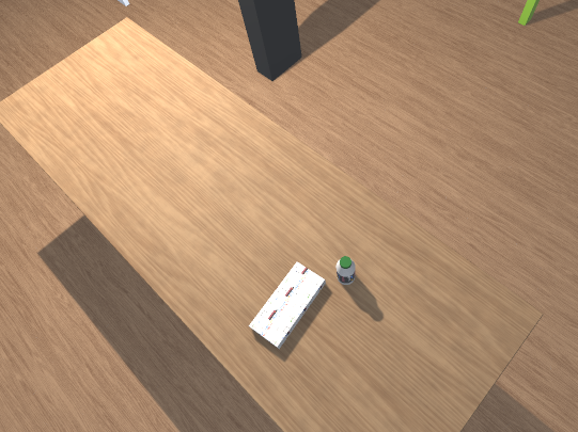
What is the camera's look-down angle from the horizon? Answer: about 62°
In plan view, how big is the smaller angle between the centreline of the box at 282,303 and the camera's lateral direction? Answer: about 53°
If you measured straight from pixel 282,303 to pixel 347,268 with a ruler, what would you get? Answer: about 202 mm
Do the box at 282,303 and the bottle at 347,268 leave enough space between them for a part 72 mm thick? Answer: no
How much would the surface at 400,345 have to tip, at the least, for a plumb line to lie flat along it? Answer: about 90°
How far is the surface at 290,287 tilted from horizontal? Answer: about 0°
